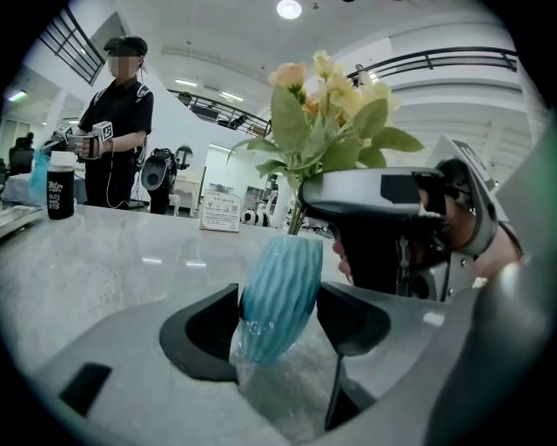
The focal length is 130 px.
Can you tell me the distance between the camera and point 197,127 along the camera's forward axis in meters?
2.46

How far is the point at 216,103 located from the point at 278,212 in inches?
184.00

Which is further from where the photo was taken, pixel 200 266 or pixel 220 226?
pixel 220 226

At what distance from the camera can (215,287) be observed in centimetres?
16.9

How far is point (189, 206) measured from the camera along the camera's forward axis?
2.65 meters

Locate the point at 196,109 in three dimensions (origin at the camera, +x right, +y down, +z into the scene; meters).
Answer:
(-2.874, -3.838, 3.342)

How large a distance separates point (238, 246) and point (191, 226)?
16.2 cm

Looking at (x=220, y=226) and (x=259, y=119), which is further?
(x=259, y=119)

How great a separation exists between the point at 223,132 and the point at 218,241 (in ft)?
16.56

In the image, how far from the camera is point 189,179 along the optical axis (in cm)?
260.2

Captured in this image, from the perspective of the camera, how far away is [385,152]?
7.063 ft

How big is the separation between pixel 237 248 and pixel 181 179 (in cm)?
285.9

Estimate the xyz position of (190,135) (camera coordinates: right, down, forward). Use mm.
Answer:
(-2037, -1929, 2395)

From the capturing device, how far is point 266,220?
3027 mm

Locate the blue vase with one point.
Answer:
(280, 296)

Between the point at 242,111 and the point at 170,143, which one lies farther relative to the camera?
the point at 242,111

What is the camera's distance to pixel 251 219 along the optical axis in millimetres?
2919

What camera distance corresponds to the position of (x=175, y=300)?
12.1 cm
